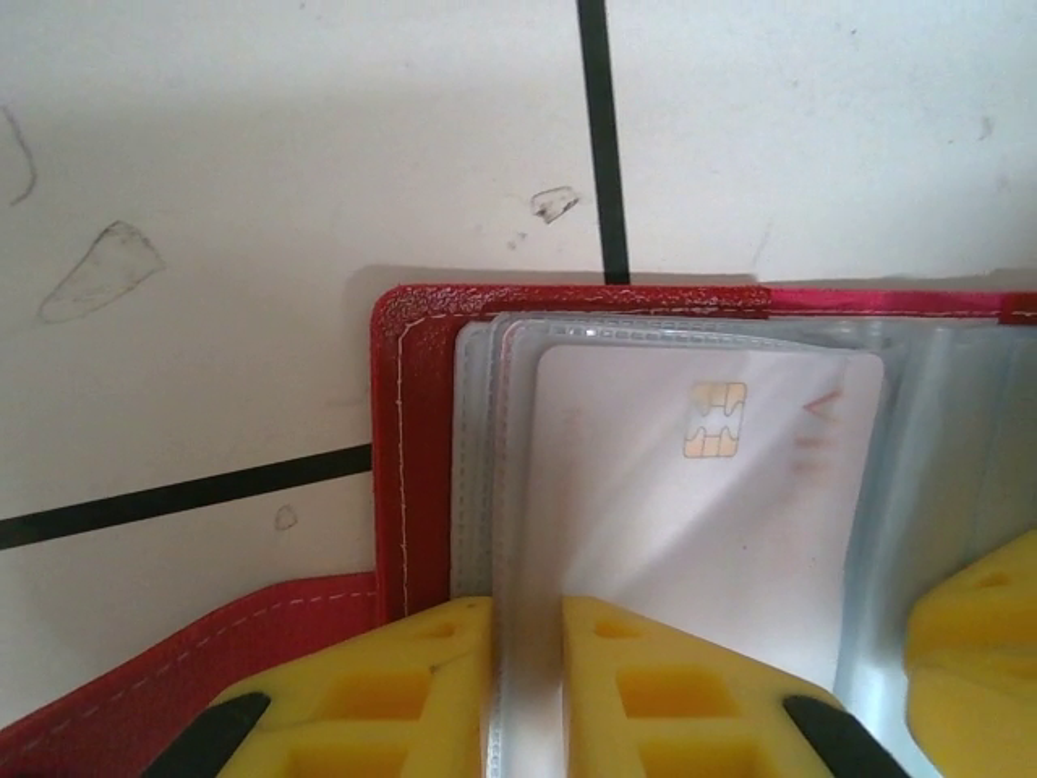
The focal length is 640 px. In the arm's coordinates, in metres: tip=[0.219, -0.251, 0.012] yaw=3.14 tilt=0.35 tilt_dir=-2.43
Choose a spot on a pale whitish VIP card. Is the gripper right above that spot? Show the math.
Pale whitish VIP card: pixel (697, 474)
Where the gripper would land: (525, 626)
Gap right in the image ~ 0.026 m
Gap up in the image ~ 0.022 m
Image right, in the arm's axes = (cos(yaw), sin(yaw)) = (cos(3.14), sin(3.14)) = (-1.000, 0.002)
Image up, in the arm's axes = (-sin(yaw), cos(yaw)) = (-0.002, -1.000)
Move = gap right * image right + gap up * image up = 0.026 * (-1.000, 0.002) + 0.022 * (-0.002, -1.000) = (-0.026, -0.022) m
Goal = tip + move = (0.219, -0.251) + (-0.026, -0.022) = (0.193, -0.273) m
Length of the move = sqrt((-0.026)**2 + (-0.022)**2) = 0.034 m
Lined up (within 0.02 m)? 0.034 >= 0.02, so no
